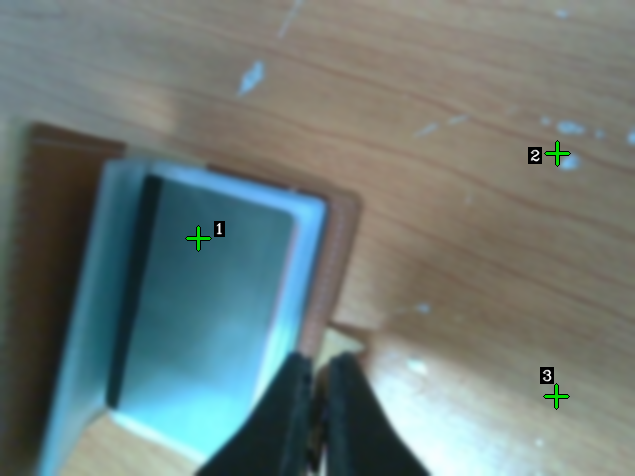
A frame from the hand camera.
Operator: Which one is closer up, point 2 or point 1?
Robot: point 2
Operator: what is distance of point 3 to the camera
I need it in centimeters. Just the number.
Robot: 10.5
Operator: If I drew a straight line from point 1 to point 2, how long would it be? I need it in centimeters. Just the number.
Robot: 11.0
